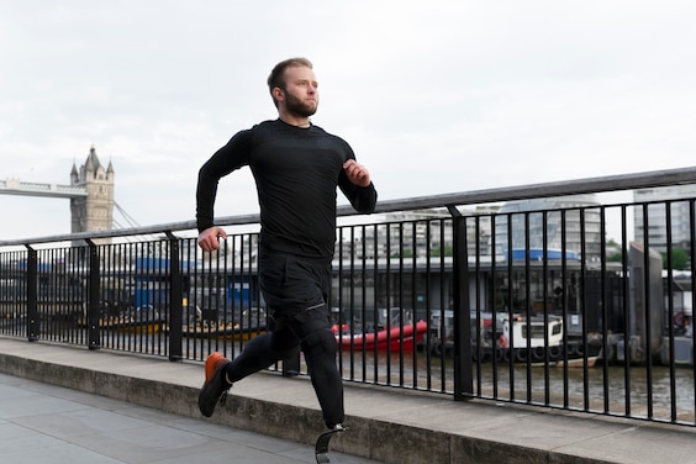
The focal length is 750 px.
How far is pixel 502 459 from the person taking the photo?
310 cm

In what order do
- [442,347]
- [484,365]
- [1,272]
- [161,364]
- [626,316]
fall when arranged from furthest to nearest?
[484,365] > [1,272] > [161,364] > [442,347] > [626,316]

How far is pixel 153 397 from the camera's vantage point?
5285mm

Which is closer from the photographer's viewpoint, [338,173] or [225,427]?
[338,173]

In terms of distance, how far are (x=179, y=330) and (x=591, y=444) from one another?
4.31 m

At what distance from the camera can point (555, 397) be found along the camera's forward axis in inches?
186

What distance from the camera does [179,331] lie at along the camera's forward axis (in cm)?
656

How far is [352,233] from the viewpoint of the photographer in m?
5.10

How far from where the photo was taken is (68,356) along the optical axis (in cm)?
729

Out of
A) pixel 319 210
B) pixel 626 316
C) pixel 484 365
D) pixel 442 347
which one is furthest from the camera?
pixel 484 365

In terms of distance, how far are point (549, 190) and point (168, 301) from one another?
4176mm

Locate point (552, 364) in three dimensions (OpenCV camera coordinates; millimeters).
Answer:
(7606, 4940, 27628)

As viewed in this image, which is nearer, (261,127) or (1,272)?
(261,127)

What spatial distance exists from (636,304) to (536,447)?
98.9ft

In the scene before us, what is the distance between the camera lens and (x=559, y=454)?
2911 millimetres

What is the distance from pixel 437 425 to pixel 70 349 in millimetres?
5573

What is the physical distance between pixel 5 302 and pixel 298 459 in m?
7.39

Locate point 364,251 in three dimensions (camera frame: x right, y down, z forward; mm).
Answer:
(116, 133, 5181)

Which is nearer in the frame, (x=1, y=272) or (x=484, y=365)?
(x=1, y=272)

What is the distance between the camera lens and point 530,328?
4.07 m

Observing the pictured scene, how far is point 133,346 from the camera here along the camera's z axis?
7.27m

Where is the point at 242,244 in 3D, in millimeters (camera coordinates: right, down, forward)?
(-830, 102, 5876)

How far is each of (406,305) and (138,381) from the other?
15.4m
